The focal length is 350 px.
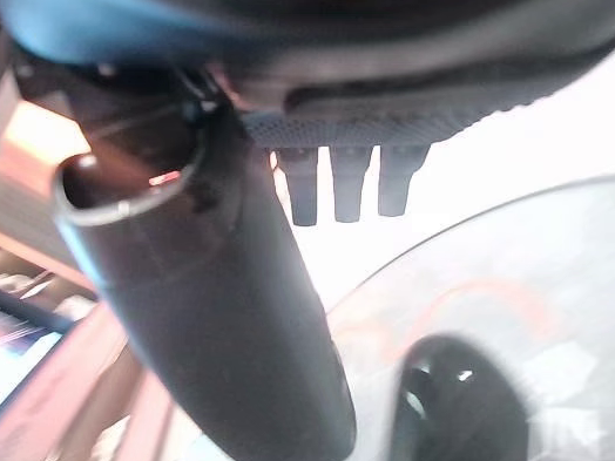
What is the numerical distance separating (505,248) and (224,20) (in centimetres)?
24.9

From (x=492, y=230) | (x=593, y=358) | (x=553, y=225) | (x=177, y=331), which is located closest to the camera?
(x=177, y=331)

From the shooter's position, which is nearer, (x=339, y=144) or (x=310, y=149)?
(x=339, y=144)

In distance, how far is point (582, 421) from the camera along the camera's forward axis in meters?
0.17

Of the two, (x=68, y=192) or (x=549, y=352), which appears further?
(x=549, y=352)

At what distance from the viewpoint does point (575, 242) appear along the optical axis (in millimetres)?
196

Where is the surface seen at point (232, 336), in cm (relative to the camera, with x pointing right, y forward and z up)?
(-1.5, 7.2, -2.2)

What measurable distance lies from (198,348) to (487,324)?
213 millimetres

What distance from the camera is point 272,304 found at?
0.239 feet

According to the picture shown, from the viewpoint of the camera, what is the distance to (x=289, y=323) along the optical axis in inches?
3.04

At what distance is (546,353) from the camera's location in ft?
0.62

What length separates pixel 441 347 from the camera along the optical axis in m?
0.26

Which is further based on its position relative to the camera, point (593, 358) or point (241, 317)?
point (593, 358)

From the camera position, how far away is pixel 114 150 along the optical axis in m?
0.06

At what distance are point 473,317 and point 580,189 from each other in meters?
0.10

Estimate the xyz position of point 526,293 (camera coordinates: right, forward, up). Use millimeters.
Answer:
(133, 209, -38)

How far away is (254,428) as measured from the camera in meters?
0.09

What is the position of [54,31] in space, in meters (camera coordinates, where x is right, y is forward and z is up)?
(-0.034, 0.049, 0.027)

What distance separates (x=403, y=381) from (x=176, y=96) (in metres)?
0.27

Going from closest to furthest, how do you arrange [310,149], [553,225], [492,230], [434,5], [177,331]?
1. [434,5]
2. [177,331]
3. [310,149]
4. [553,225]
5. [492,230]

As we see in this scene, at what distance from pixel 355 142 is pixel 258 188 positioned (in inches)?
0.88

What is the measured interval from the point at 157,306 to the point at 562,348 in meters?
0.21

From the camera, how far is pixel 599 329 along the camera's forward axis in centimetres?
16.7
